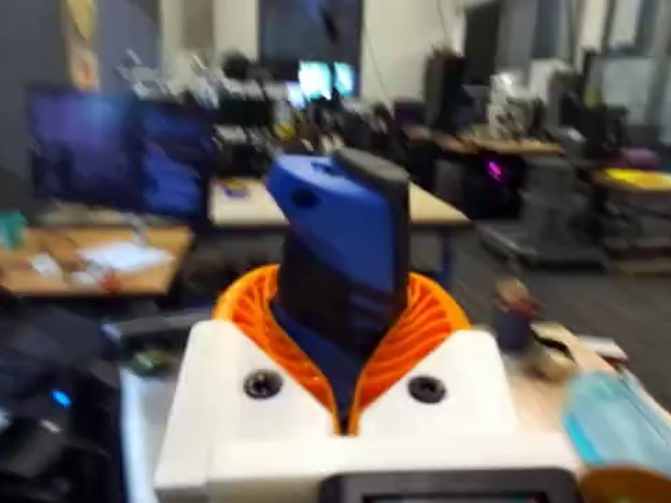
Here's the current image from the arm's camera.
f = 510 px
Query: Tell me the distance from the viewpoint to the spot at 330,270. Reply in plain English.
Result: The distance from the camera to the spot at 330,270 is 15.5 cm.
Query: camera to the spot at 394,183 longer than camera to the spot at 482,361? Answer yes or no.
Result: Yes.
Query: Tell me how far into the scene the spot at 238,334 sits, measured from the camera. Reply in plain English.
Result: Looking through the camera, the spot at 238,334 is about 13.9 cm away.
Query: How far is the spot at 337,172 from where the picture was taken? Reply in plain English.
Result: By my estimate, the spot at 337,172 is 15.9 cm from the camera.
